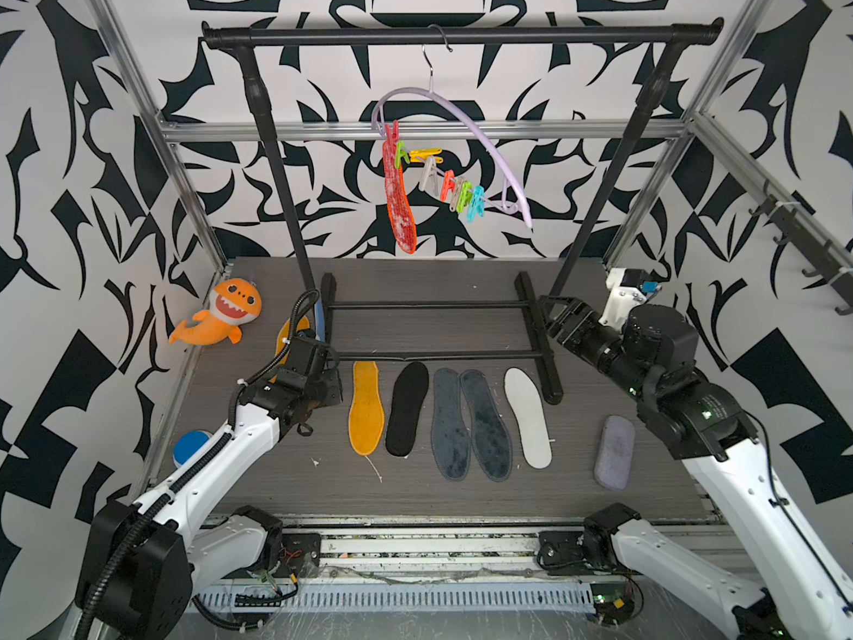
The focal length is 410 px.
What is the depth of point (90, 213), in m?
0.75
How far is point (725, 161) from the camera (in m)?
0.82
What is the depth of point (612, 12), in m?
0.79
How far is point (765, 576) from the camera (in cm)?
41.6
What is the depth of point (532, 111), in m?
0.93
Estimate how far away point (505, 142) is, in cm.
98.6
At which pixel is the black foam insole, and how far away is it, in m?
(412, 386), 0.979 m
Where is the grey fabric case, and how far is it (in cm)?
(613, 461), 83.5 cm
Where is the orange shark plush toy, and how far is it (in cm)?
(236, 302), 102.5 cm
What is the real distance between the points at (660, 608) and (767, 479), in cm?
45.7
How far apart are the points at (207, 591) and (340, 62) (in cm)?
103.0
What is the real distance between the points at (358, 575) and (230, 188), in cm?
93.3
